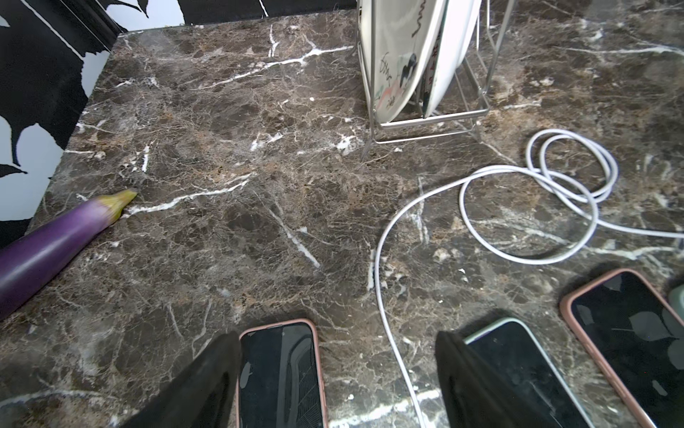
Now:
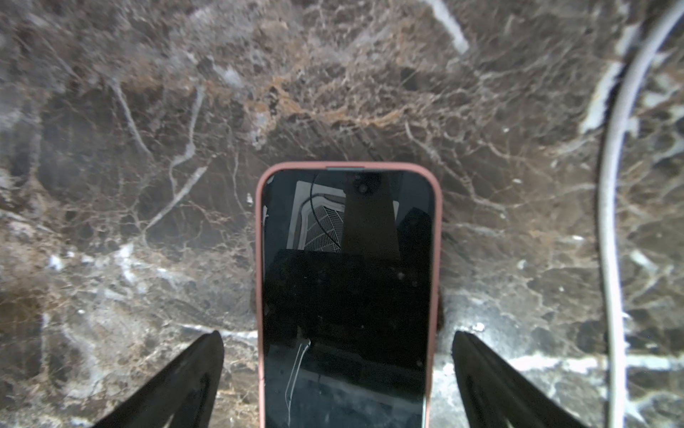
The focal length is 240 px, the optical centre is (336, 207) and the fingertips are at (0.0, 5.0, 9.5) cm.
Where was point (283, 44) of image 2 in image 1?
[247, 274]
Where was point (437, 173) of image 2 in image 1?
[316, 319]
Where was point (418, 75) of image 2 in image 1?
[302, 278]
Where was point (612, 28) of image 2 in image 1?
[367, 251]
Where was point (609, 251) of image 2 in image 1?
[393, 340]
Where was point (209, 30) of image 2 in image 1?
[215, 274]
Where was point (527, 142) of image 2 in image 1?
[349, 298]
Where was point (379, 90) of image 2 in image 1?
[288, 287]
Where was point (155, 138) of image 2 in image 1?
[186, 328]
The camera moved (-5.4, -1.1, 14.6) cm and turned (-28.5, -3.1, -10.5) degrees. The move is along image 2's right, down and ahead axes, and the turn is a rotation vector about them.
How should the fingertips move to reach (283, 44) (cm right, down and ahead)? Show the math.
In image 1: (247, 274)
Lens distortion: small, but non-square pixels can throw off triangulation
Depth ≈ 10.3 cm
Right of the camera ≈ -2.3 cm
Down from the camera ≈ -6.6 cm
Offset = (right, down, depth) − fingertips = (-2.3, -6.6, 10.3) − (0.0, 5.0, 9.5) = (-2.3, -11.6, 0.8) cm
Would the fingertips close on that exact spot? no
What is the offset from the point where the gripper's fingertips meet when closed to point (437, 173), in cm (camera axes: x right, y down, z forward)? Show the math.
In image 1: (316, 319)
Lens distortion: small
Without the rotation = (316, 319) rotated by (28.5, 3.1, 10.5) degrees = (323, 189)
Disparity in x = 323 − 437 = -114 px
Pixels from centre = 323 − 336 = -13 px
Depth = (focal length × move right − pixels from centre × move ahead) ÷ disparity = (240 × (-5.4) − (-13) × 14.6) ÷ (-114) = (-1296 − (-189.8)) ÷ (-114) = -1106.2 ÷ (-114) = 9.7 cm
Right of the camera = (x − centre x) × depth ÷ focal length = (437 − 336) × 9.7 ÷ 240 = 4.1 cm
Down from the camera = (y − centre y) × depth ÷ focal length = (173 − 207) × 9.7 ÷ 240 = -1.4 cm
Offset = (right, down, depth) − fingertips = (4.1, -1.4, 9.7) − (0.0, 5.0, 9.5) = (4.1, -6.4, 0.2) cm
Would the fingertips close on that exact spot? no
